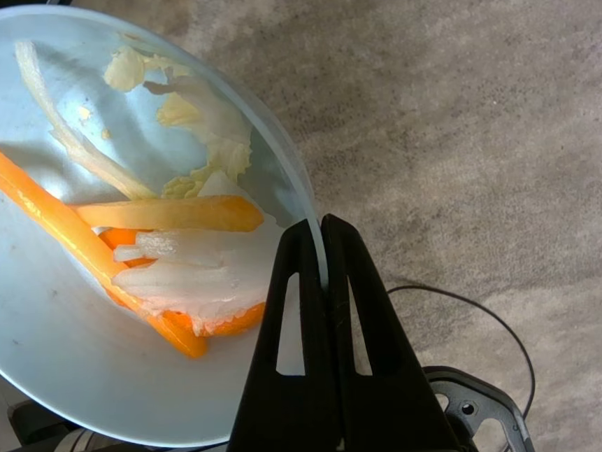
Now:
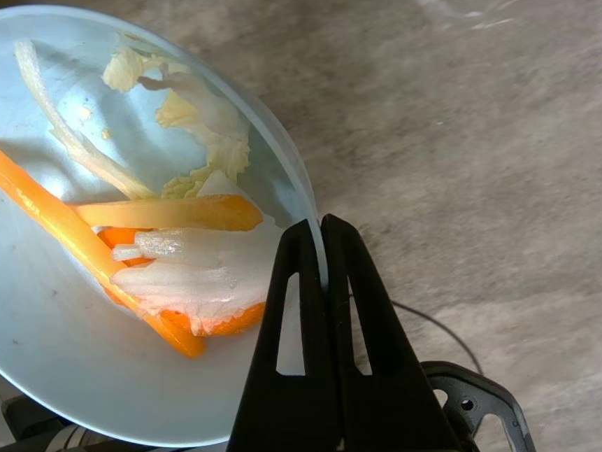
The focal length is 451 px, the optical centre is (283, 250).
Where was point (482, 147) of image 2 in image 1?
[536, 126]
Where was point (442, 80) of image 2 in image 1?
[498, 57]
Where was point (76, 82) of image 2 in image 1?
moved
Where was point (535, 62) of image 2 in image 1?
[593, 37]
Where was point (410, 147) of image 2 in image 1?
[464, 128]
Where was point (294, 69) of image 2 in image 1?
[348, 50]
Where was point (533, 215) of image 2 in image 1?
[587, 196]
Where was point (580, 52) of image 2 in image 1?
out of view
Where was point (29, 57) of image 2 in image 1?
on the gripper
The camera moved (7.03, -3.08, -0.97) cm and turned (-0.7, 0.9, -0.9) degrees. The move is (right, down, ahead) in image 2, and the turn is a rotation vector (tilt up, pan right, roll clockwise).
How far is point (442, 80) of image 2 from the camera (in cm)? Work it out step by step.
Match in image 1: (498, 57)
Lens distortion: small
Corrected for the turn = (498, 57) rotated by (0.7, -0.9, 0.9) degrees = (494, 55)
Parallax in x = 494 - 442 = 52 px
Pixels from centre = 494 - 283 = 211 px
Depth = (focal length * move right - pixels from centre * move ahead) / parallax = (451 * 7.03 - 211 * (-0.97)) / 52 = (3170.53 - (-204.67)) / 52 = 3375.2 / 52 = 64.9 cm
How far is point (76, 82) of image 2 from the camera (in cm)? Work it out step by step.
Match in image 1: it moved, so can't triangulate
Depth ≈ 12.0 cm
